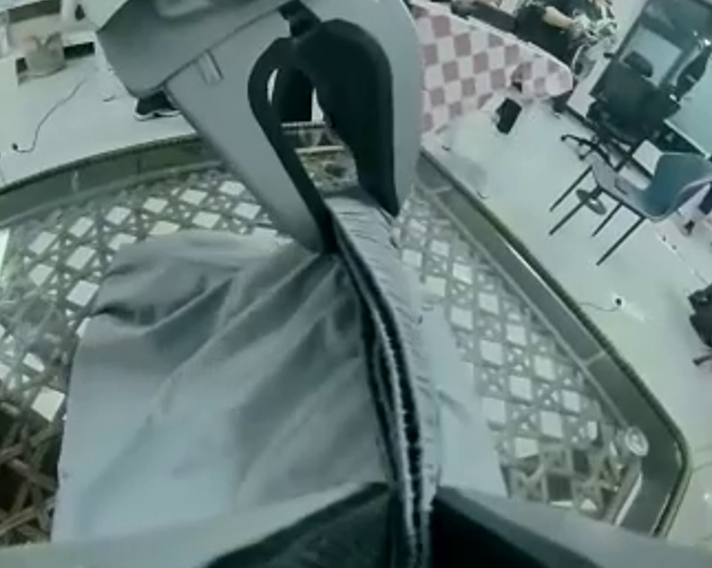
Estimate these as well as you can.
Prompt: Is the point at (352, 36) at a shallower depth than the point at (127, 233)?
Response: Yep

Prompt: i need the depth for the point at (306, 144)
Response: 43.5 centimeters

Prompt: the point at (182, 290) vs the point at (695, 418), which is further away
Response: The point at (695, 418)

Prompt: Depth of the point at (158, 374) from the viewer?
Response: 18.9 centimeters

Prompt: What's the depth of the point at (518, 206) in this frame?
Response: 182.9 centimeters

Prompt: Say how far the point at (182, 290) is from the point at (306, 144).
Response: 27.3 centimeters

